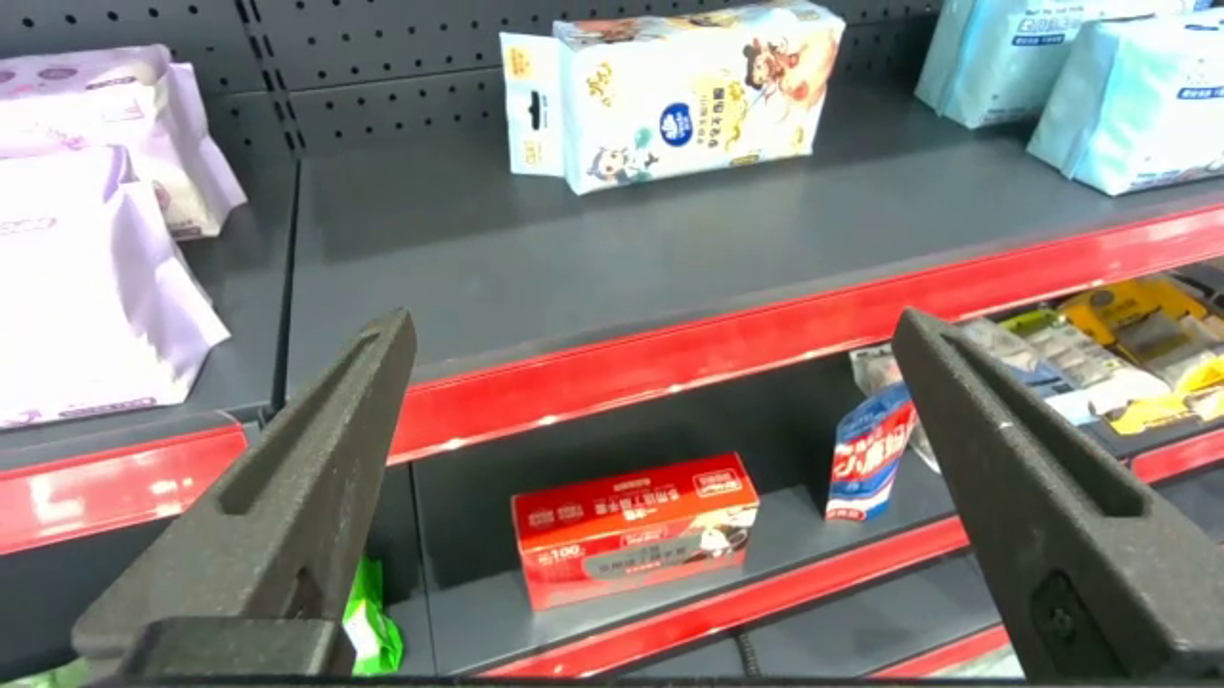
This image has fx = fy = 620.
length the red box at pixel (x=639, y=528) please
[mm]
238 millimeters
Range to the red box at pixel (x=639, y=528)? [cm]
60.3 centimeters
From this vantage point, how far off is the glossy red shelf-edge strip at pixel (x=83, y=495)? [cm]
31.5 centimeters
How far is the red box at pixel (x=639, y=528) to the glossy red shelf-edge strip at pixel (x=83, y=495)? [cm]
42.6 centimeters
